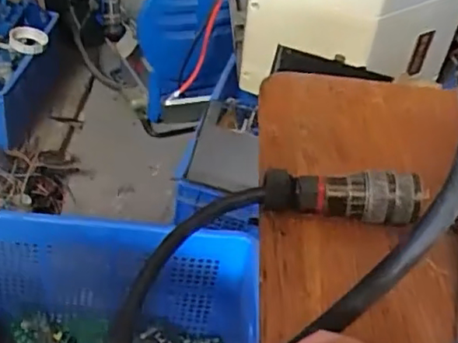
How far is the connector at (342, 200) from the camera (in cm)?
54.1
